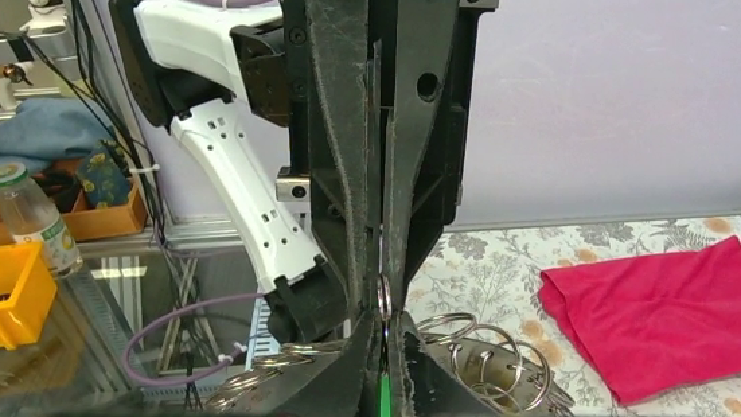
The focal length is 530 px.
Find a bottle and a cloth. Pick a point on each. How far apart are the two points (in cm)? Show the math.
Bottle: pixel (31, 217), depth ~ 68.8 cm
Cloth: pixel (659, 323), depth ~ 65.0 cm
Difference in the image plane ~ 82.0 cm
Depth difference = 68.8 - 65.0 = 3.8 cm
Straight-line distance = sqrt(difference in the image plane**2 + depth difference**2) = sqrt(82.0**2 + 3.8**2) = 82.1 cm
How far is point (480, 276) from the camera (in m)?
0.748
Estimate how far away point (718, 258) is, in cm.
73.7
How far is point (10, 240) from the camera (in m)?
0.738
